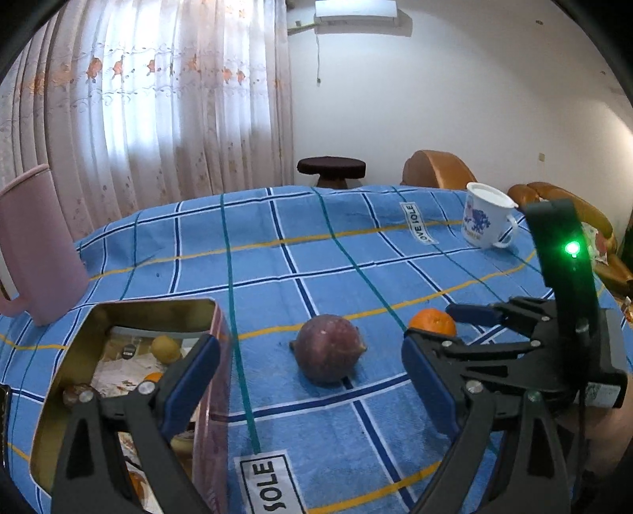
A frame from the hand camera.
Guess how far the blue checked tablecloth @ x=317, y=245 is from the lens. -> 34.5 cm.
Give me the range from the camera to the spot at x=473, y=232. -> 35.7 cm.
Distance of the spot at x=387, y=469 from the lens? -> 11.2 cm.
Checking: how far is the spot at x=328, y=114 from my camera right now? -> 208.3 cm.
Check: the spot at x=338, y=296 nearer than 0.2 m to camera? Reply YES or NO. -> NO.
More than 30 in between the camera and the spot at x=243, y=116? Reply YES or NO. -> YES.
